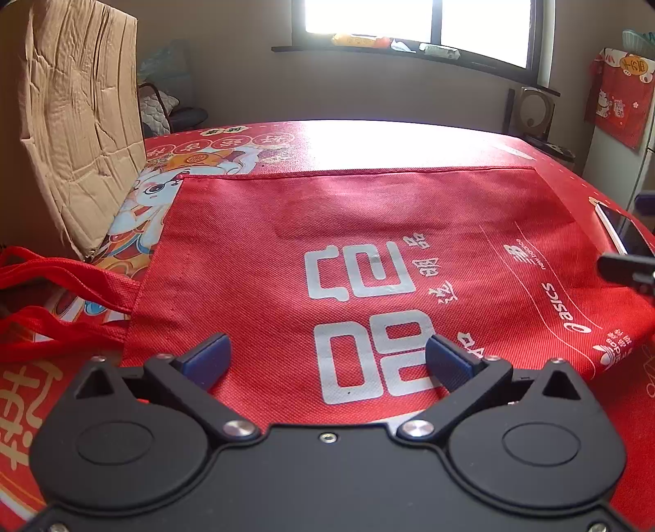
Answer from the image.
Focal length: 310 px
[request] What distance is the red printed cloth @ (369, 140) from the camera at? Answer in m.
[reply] Roughly 0.477 meters.
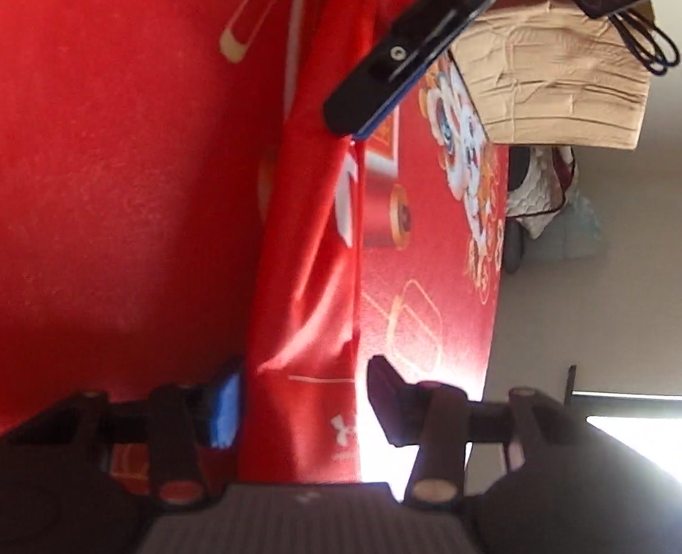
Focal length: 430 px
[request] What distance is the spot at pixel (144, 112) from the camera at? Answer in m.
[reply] Roughly 0.119 meters.
